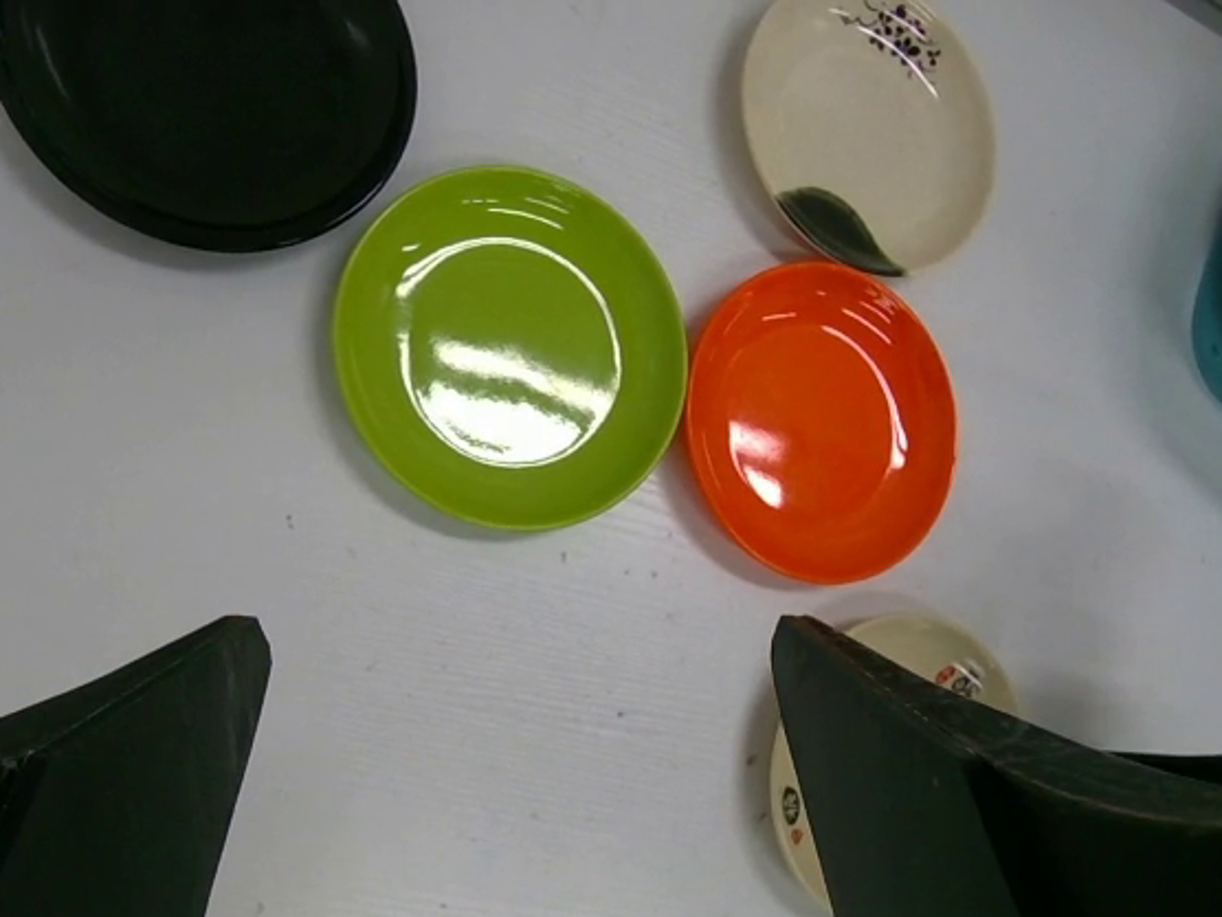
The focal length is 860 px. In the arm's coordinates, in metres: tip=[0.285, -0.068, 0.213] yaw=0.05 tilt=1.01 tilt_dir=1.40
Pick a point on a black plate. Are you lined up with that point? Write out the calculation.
Black plate: pixel (231, 126)
Going straight down, the gripper lands at: (367, 623)
Error right in the picture ≈ -0.055 m
Error up in the picture ≈ 0.188 m
Picture right, in the arm's axes = (cos(yaw), sin(yaw)) = (cos(0.05), sin(0.05)) = (0.999, 0.050)
Picture up, in the arm's axes = (-sin(yaw), cos(yaw)) = (-0.050, 0.999)
Move = error right * picture right + error up * picture up = -0.055 * (0.999, 0.050) + 0.188 * (-0.050, 0.999) = (-0.064, 0.185) m
Goal = tip + move = (0.285, -0.068) + (-0.064, 0.185) = (0.221, 0.117) m
Length of the move = sqrt((-0.064)^2 + 0.185^2) = 0.196 m
Lined up (within 0.02 m)? 0.196 >= 0.02, so no
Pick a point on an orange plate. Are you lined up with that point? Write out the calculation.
Orange plate: pixel (823, 416)
Going straight down, the gripper lands at: (367, 623)
Error right in the picture ≈ 0.214 m
Error up in the picture ≈ 0.096 m
Picture right, in the arm's axes = (cos(yaw), sin(yaw)) = (cos(0.05), sin(0.05)) = (0.999, 0.050)
Picture up, in the arm's axes = (-sin(yaw), cos(yaw)) = (-0.050, 0.999)
Move = error right * picture right + error up * picture up = 0.214 * (0.999, 0.050) + 0.096 * (-0.050, 0.999) = (0.209, 0.107) m
Goal = tip + move = (0.285, -0.068) + (0.209, 0.107) = (0.494, 0.039) m
Length of the move = sqrt(0.209^2 + 0.107^2) = 0.235 m
Lined up (within 0.02 m)? 0.235 >= 0.02, so no
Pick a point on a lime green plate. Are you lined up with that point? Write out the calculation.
Lime green plate: pixel (510, 324)
Going straight down, the gripper lands at: (367, 623)
Error right in the picture ≈ 0.057 m
Error up in the picture ≈ 0.124 m
Picture right, in the arm's axes = (cos(yaw), sin(yaw)) = (cos(0.05), sin(0.05)) = (0.999, 0.050)
Picture up, in the arm's axes = (-sin(yaw), cos(yaw)) = (-0.050, 0.999)
Move = error right * picture right + error up * picture up = 0.057 * (0.999, 0.050) + 0.124 * (-0.050, 0.999) = (0.051, 0.127) m
Goal = tip + move = (0.285, -0.068) + (0.051, 0.127) = (0.336, 0.059) m
Length of the move = sqrt(0.051^2 + 0.127^2) = 0.137 m
Lined up (within 0.02 m)? 0.137 >= 0.02, so no
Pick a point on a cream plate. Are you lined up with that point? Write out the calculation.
Cream plate: pixel (867, 115)
Going straight down, the gripper lands at: (367, 623)
Error right in the picture ≈ 0.245 m
Error up in the picture ≈ 0.253 m
Picture right, in the arm's axes = (cos(yaw), sin(yaw)) = (cos(0.05), sin(0.05)) = (0.999, 0.050)
Picture up, in the arm's axes = (-sin(yaw), cos(yaw)) = (-0.050, 0.999)
Move = error right * picture right + error up * picture up = 0.245 * (0.999, 0.050) + 0.253 * (-0.050, 0.999) = (0.232, 0.265) m
Goal = tip + move = (0.285, -0.068) + (0.232, 0.265) = (0.517, 0.197) m
Length of the move = sqrt(0.232^2 + 0.265^2) = 0.352 m
Lined up (within 0.02 m)? 0.352 >= 0.02, so no
